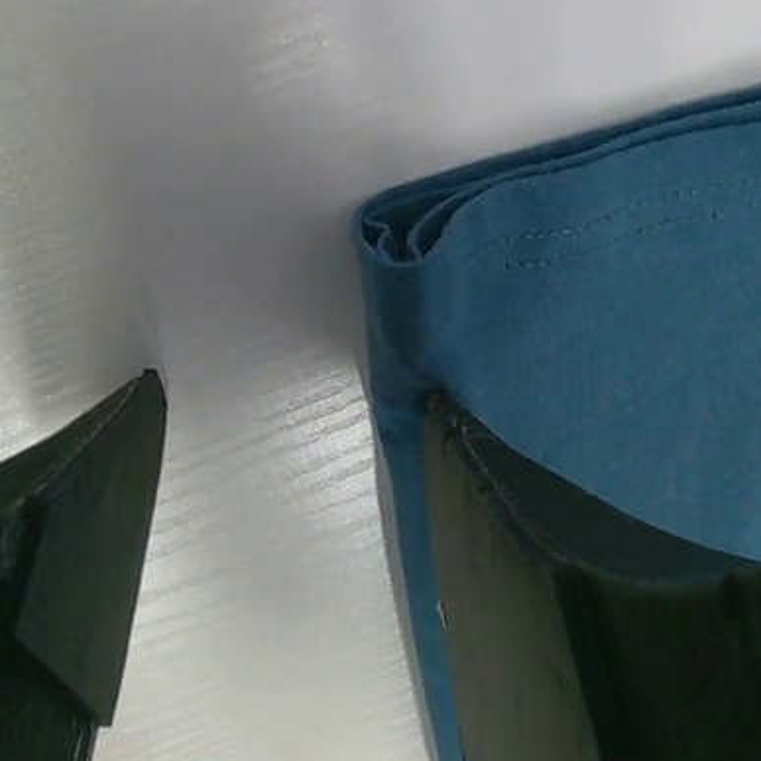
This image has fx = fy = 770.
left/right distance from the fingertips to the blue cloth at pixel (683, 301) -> Right 8.6 centimeters
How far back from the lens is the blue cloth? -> About 16.8 centimeters
